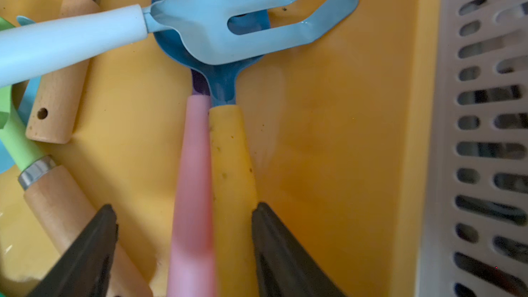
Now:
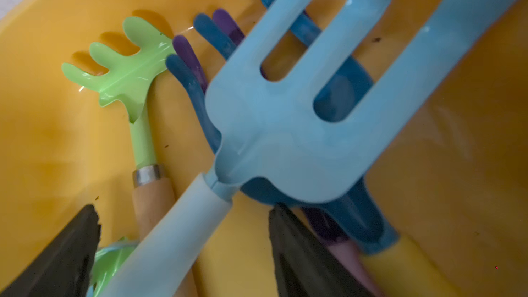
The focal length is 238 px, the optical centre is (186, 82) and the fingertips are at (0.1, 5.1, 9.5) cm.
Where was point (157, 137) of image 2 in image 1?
out of view
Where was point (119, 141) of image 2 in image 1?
out of view
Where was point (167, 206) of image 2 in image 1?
[95, 11]
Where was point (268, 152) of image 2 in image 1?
[190, 25]
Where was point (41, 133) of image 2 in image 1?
out of view
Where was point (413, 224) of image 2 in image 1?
[245, 105]
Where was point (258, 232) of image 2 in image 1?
[147, 75]
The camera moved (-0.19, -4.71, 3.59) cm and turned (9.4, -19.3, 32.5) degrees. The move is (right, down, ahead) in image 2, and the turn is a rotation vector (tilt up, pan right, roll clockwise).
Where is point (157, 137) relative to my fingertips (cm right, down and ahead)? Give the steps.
Same point in image 1: out of view, so can't triangulate
Depth ≈ 15.1 cm
Right of the camera ≈ -1.8 cm
Down from the camera ≈ 3.2 cm
Offset = (right, down, depth) - fingertips = (-1.8, 3.2, 15.1) - (0.1, 5.1, 9.5) = (-1.9, -1.9, 5.6) cm
If I closed now, would that point be between the fingertips? no
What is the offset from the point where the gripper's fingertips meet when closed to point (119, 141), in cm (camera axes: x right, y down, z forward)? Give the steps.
Same point in image 1: out of view, so can't triangulate
Depth ≈ 16.5 cm
Right of the camera ≈ -4.6 cm
Down from the camera ≈ 3.8 cm
Offset = (right, down, depth) - fingertips = (-4.6, 3.8, 16.5) - (0.1, 5.1, 9.5) = (-4.7, -1.3, 7.0) cm
If I closed now, would that point be between the fingertips? no
